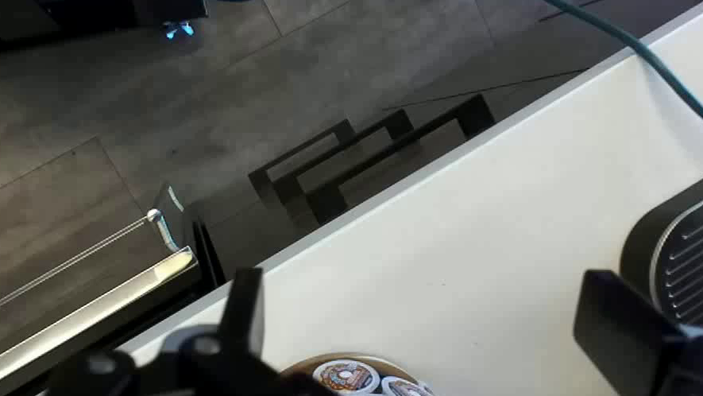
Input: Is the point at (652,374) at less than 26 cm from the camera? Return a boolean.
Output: True
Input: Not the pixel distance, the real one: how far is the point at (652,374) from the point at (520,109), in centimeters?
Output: Approximately 49 cm
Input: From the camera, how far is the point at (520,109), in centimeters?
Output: Approximately 59 cm
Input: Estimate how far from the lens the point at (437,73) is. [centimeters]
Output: Approximately 141 cm
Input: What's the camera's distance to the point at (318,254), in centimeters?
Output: Approximately 47 cm
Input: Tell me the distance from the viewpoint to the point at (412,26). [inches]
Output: Approximately 54 in
